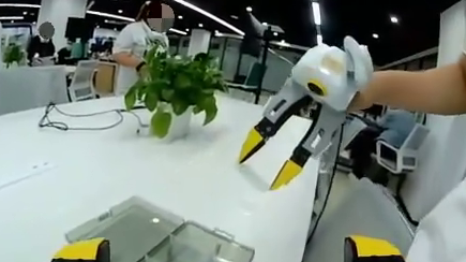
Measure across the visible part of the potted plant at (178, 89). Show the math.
Physical size ≈ 30.1 cm
Endpoints: (156, 136), (195, 55)
Size in pixels = sqrt((195 - 156)^2 + (136 - 55)^2) = 90 px
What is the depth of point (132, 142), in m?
0.675
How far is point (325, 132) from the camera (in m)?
0.256
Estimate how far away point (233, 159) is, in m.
0.707
